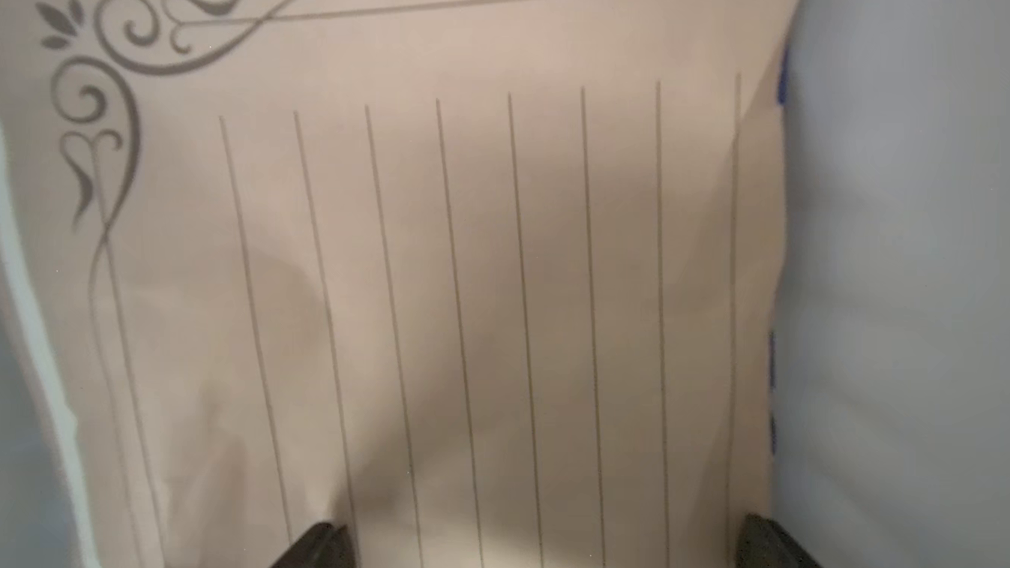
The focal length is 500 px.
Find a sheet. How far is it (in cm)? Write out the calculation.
Location: (471, 232)
Edges: (9, 325), (782, 264)
Size in the image = √((782 − 9)² + (325 − 264)²) = 775 px
Actual size ≈ 14.7 cm
Distance from the camera = focal length × actual size / size in the image = 500 × 14.7 / 775 = 9.5 cm
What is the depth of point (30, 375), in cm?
9.8
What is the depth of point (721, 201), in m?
0.090
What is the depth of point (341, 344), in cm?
9.3
